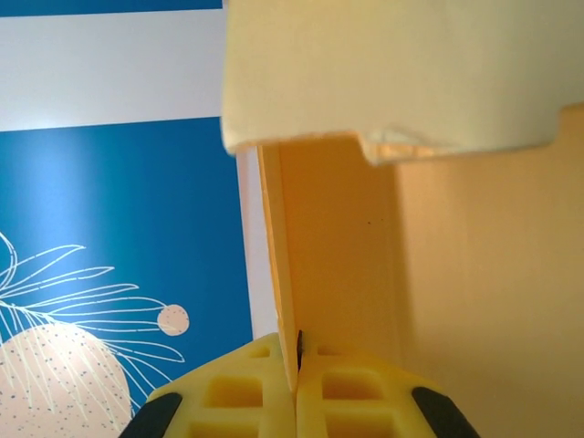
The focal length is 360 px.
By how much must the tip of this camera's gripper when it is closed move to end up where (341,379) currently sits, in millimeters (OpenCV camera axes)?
(8, -3, -22)

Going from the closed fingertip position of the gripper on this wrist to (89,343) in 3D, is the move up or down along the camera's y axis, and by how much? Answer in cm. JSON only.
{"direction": "down", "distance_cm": 10.7}

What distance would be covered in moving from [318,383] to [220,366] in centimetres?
2.1

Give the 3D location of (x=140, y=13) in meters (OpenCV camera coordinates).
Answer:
(-0.172, -0.233, 0.404)

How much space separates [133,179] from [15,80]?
0.551 ft

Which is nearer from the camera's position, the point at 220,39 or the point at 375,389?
the point at 375,389

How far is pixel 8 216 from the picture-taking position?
1.296ft

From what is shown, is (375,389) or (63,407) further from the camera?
(63,407)

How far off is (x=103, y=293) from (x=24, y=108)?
0.225 metres

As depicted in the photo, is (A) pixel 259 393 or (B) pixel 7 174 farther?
(B) pixel 7 174

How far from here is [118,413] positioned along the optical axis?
40.6 cm

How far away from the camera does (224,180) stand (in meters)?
0.412

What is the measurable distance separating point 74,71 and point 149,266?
23.5cm

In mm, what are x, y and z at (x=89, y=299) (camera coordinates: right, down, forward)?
(-229, 92, 402)

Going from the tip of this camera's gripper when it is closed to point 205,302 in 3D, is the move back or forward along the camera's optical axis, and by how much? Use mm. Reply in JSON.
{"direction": "forward", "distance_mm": 318}

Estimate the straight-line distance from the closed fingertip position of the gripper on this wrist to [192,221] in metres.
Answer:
0.338

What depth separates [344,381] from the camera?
0.072 metres

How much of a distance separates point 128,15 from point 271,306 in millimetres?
369

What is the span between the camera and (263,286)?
415mm

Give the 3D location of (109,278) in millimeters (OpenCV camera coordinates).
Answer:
(-208, 68, 404)

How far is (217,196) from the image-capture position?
16.19 inches

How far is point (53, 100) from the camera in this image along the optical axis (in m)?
0.398

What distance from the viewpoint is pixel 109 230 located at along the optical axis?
1.323 feet

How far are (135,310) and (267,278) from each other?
0.154 meters

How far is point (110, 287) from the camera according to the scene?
0.404 meters
